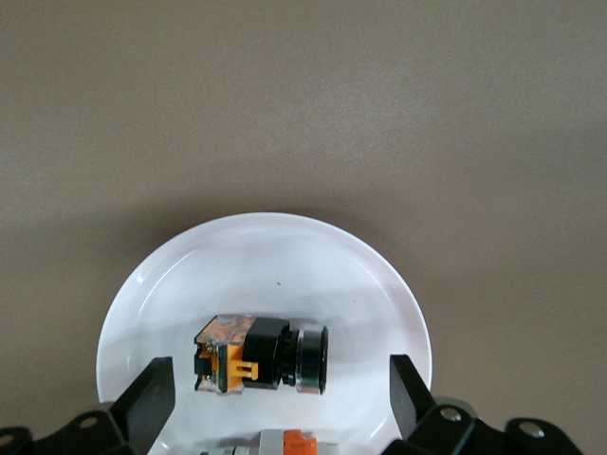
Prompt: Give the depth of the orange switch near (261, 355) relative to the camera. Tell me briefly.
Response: Roughly 18.2 cm from the viewpoint.

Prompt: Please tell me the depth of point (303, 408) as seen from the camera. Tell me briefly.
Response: Around 22.4 cm.

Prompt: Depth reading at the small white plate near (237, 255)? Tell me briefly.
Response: Depth: 20.6 cm.

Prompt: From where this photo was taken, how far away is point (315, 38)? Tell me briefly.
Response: Looks like 19.7 cm.

